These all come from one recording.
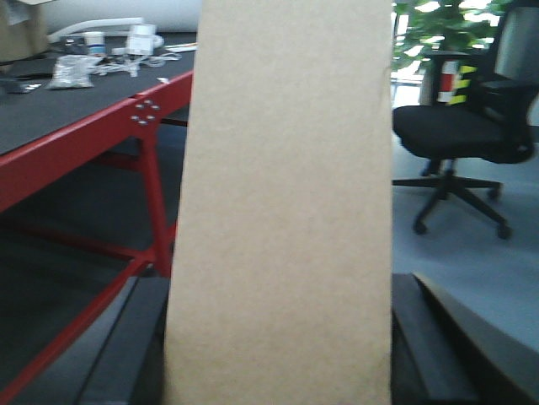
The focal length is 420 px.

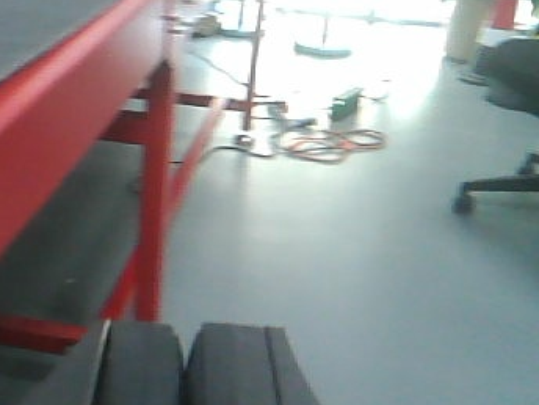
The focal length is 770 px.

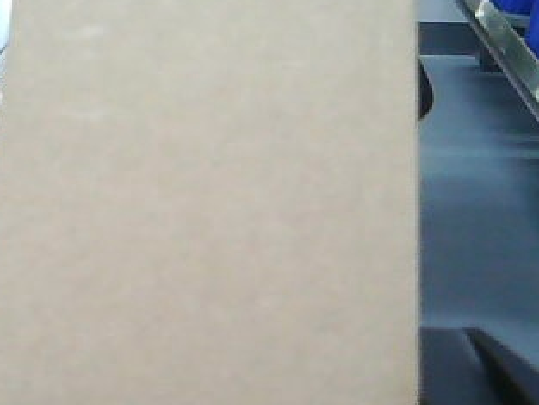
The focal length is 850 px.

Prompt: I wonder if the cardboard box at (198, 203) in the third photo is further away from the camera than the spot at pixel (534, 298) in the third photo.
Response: no

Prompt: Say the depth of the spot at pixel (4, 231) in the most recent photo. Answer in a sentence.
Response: Measured from the camera, the spot at pixel (4, 231) in the most recent photo is 0.08 m away.

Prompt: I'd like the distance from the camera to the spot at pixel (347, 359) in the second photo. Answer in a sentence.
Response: Measured from the camera, the spot at pixel (347, 359) in the second photo is 1.63 m away.

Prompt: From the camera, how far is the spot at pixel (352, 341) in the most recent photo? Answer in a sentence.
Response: The spot at pixel (352, 341) in the most recent photo sits 0.08 m from the camera.

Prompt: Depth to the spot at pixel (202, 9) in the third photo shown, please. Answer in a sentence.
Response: The camera sees the spot at pixel (202, 9) in the third photo shown at a depth of 0.09 m.

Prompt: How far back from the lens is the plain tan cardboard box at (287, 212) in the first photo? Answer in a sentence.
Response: The estimated depth of the plain tan cardboard box at (287, 212) in the first photo from the camera is 0.09 m.

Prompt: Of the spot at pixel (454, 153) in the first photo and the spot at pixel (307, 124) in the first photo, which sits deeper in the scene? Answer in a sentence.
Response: Of the spot at pixel (454, 153) in the first photo and the spot at pixel (307, 124) in the first photo, the camera is farther from the spot at pixel (454, 153) in the first photo.

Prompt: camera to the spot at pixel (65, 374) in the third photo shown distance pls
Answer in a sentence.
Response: Seen from the camera, the spot at pixel (65, 374) in the third photo shown lies at a depth of 0.08 m.

